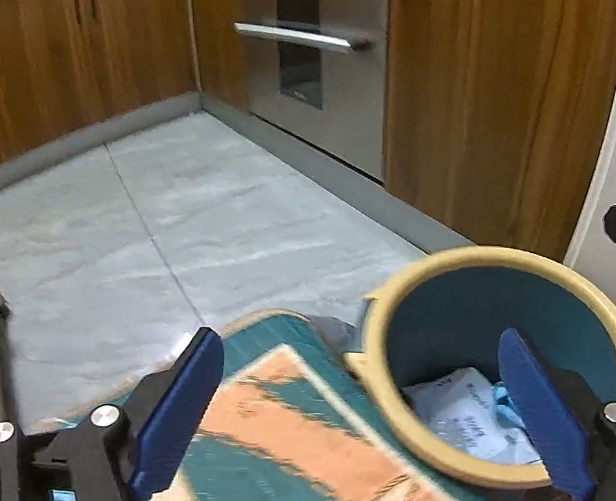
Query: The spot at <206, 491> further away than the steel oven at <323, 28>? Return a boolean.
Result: False
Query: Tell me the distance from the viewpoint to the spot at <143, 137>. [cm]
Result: About 143.7cm from the camera.
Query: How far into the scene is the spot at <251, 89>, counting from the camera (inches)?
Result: Somewhere near 45.1in.
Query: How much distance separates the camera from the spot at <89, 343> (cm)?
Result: 67.5cm.
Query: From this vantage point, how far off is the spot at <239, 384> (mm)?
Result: Roughly 334mm.
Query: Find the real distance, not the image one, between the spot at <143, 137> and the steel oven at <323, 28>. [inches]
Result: About 37.8in, straight-line.
